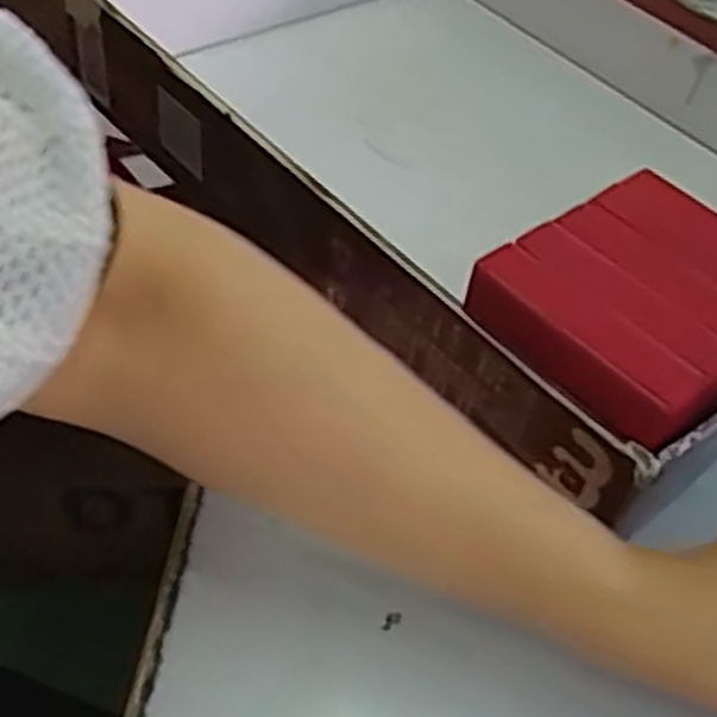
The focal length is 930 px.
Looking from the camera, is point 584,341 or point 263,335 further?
point 584,341

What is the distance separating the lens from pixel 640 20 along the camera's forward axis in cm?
56.9

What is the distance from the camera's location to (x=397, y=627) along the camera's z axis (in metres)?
0.341

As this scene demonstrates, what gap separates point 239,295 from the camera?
28.9 centimetres

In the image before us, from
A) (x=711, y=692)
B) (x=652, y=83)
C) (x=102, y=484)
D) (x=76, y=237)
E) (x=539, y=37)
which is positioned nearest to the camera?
(x=76, y=237)

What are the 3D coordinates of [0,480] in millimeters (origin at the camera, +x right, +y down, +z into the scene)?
(-363, 125, 966)

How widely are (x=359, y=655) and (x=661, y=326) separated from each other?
6.27 inches

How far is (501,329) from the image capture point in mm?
336

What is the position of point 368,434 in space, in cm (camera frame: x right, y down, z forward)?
(0.3, 2.4, 29.0)

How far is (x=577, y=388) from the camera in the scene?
1.050 feet

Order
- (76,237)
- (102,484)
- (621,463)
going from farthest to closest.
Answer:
(102,484) → (621,463) → (76,237)

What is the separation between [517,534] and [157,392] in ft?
0.394

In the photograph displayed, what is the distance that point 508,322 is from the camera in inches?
13.13

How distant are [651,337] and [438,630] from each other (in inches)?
5.16

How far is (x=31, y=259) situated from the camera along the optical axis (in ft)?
0.763

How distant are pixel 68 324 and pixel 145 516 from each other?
2.464 ft

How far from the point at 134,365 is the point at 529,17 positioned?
18.51 inches

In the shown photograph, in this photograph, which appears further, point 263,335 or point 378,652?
point 378,652

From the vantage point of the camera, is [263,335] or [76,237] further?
[263,335]

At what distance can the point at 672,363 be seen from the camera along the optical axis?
315mm

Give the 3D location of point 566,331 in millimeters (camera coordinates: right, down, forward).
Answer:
(73, -10, 324)

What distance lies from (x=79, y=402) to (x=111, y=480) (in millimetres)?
688

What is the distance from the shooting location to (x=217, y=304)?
0.285m
